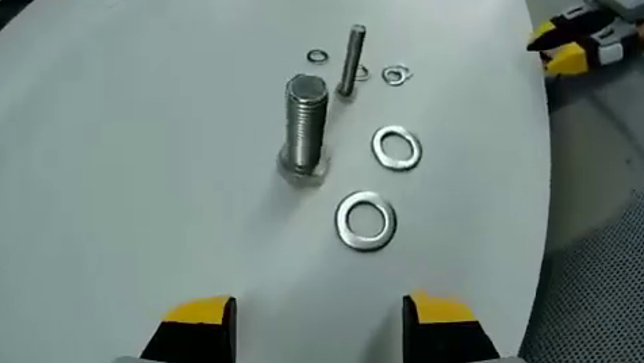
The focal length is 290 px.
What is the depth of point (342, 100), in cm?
20.6
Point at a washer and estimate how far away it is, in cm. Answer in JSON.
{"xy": [359, 243], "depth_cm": 15.5}
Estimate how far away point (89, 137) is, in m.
0.18
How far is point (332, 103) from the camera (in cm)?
20.3
